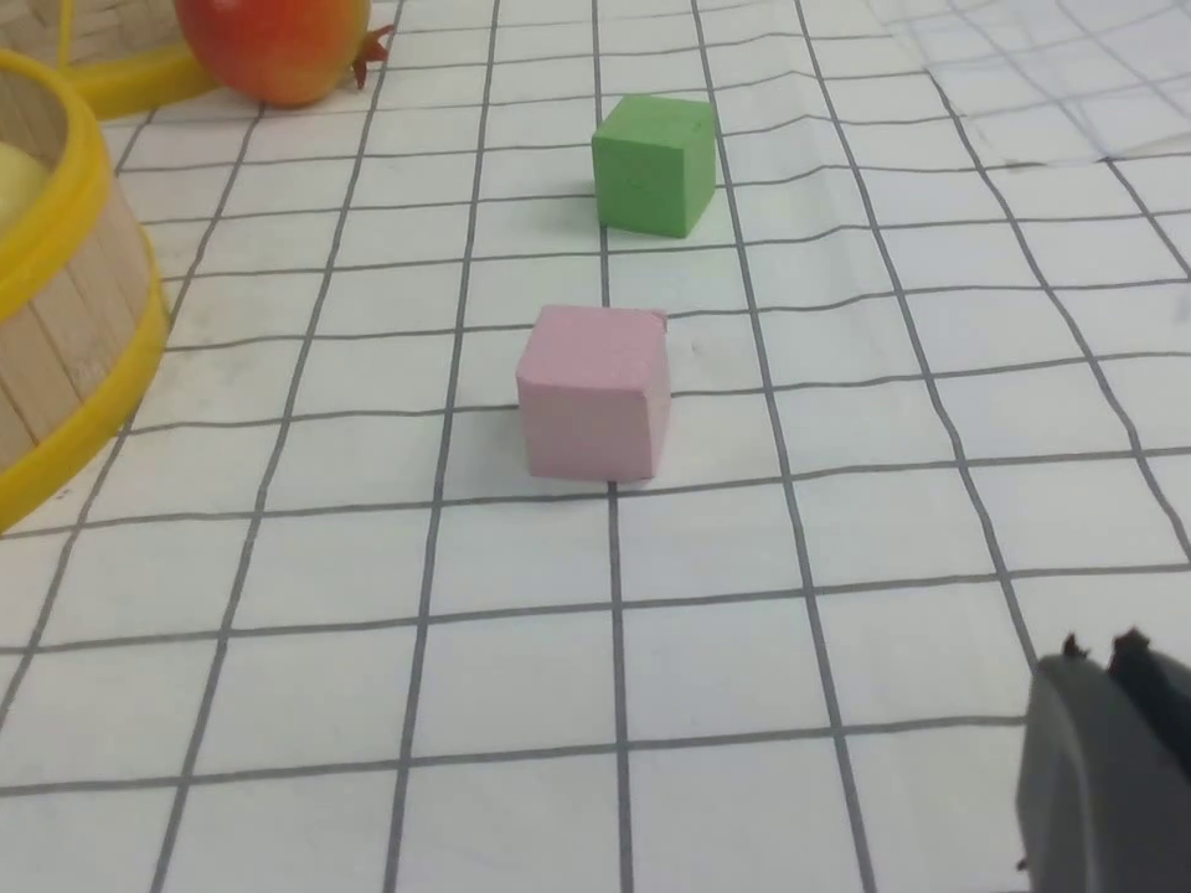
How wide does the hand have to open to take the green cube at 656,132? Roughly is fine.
4 cm

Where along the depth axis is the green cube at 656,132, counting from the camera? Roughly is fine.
38 cm

